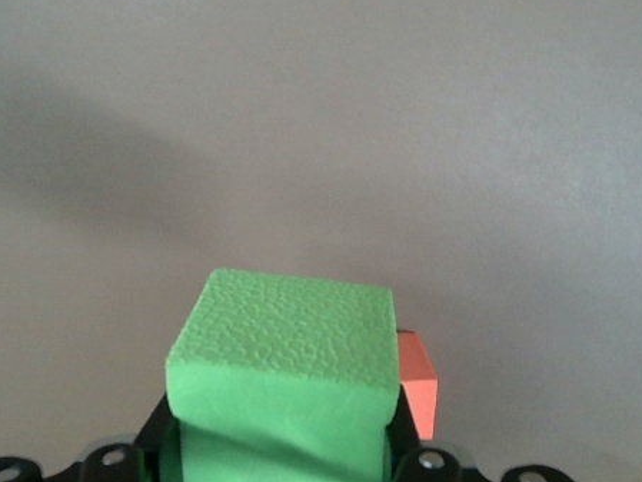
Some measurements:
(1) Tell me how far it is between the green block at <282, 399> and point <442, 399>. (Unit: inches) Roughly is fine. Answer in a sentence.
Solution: The green block at <282, 399> and point <442, 399> are 11 in apart.
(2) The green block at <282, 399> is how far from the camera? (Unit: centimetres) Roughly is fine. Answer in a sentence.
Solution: The green block at <282, 399> is at a depth of 14 cm.
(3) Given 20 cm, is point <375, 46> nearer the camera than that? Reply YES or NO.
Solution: NO
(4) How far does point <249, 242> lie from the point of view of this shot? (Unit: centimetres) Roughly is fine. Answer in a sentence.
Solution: From the lens, point <249, 242> is about 35 cm away.
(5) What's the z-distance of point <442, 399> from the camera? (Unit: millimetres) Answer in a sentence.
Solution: From where the picture was taken, point <442, 399> is about 399 mm away.
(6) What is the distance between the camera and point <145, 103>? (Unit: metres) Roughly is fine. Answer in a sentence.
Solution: Point <145, 103> appears at a camera distance of 0.32 m.
